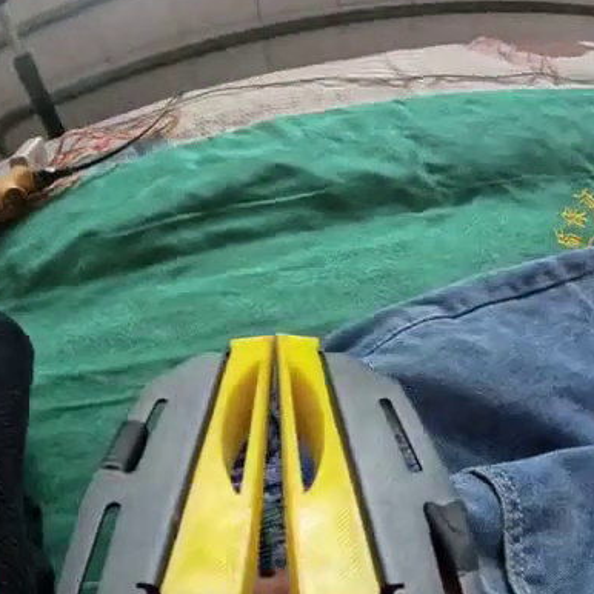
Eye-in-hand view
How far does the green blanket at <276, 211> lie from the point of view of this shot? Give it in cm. That's 42.6 cm.
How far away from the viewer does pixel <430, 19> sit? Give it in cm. 116.8 cm.
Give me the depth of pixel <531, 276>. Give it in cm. 31.0 cm from the camera.
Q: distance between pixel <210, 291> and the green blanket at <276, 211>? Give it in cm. Approximately 11.0 cm.
